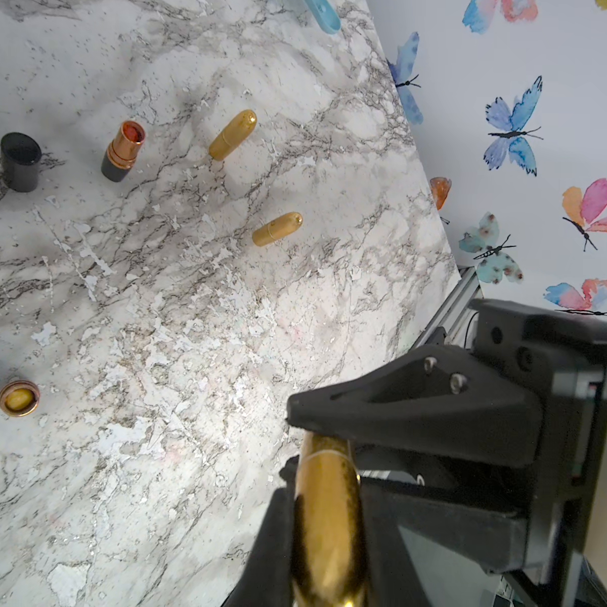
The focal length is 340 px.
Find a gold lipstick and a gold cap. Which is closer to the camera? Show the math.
Gold lipstick: at (327, 534), depth ≈ 7.4 cm
Gold cap: at (243, 123), depth ≈ 30.7 cm
Compare the depths: 7.4 < 30.7
Answer: gold lipstick
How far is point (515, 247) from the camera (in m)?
0.687
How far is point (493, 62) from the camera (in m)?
0.569
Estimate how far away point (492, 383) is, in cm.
11.6
